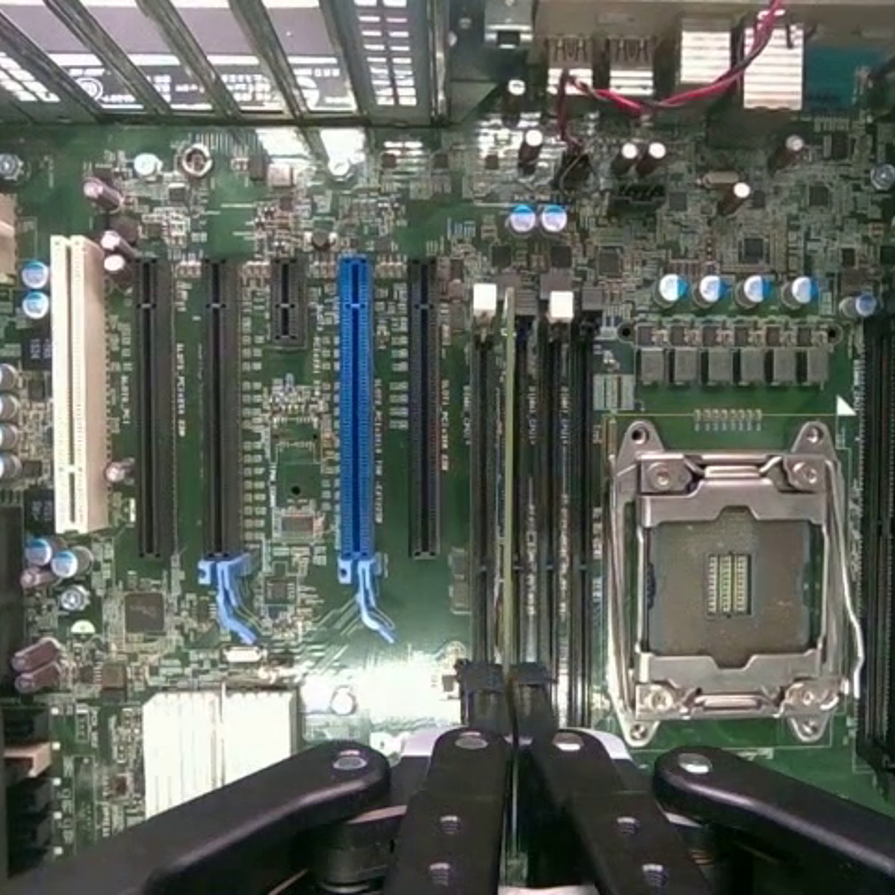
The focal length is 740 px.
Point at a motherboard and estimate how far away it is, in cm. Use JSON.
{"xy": [621, 409], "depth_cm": 23.0}
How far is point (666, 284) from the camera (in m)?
0.222
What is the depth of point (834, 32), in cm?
20.6
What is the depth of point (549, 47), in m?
0.208
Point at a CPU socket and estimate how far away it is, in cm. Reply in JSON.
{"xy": [729, 588], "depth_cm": 23.0}
